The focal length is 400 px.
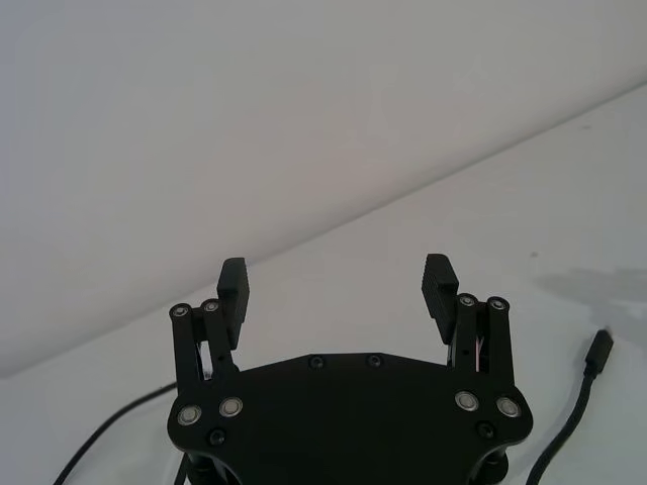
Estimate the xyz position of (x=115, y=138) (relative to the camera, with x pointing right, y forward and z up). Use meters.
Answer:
(-0.165, 0.311, 0.077)

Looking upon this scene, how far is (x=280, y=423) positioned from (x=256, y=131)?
0.32m

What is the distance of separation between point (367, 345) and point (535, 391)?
10.2 centimetres

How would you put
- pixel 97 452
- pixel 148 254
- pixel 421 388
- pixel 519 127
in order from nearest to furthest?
pixel 421 388 < pixel 97 452 < pixel 148 254 < pixel 519 127

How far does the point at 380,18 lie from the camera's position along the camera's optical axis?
37.1 cm

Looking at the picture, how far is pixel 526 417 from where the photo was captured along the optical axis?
0.280ft

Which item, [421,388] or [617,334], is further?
[617,334]

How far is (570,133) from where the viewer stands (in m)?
0.55

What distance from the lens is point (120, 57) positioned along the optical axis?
0.29 m

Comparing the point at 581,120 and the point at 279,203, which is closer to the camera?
the point at 279,203

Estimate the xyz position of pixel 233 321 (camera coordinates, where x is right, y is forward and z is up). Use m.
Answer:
(-0.030, 0.130, -0.028)

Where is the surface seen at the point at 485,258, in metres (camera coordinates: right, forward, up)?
(0.133, 0.330, -0.018)

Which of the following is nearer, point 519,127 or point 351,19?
point 351,19

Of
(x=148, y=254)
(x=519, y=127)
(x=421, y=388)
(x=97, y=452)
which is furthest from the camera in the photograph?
(x=519, y=127)

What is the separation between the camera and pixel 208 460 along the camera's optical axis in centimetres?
8.2

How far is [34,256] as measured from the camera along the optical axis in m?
0.31

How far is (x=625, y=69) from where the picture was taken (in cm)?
59.9

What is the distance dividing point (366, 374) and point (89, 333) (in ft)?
1.12

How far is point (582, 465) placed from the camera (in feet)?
0.60

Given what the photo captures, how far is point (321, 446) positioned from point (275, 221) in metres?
0.34

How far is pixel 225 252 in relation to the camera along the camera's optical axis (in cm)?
39.0

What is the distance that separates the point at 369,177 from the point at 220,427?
0.39 meters

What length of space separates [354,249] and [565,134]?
378mm
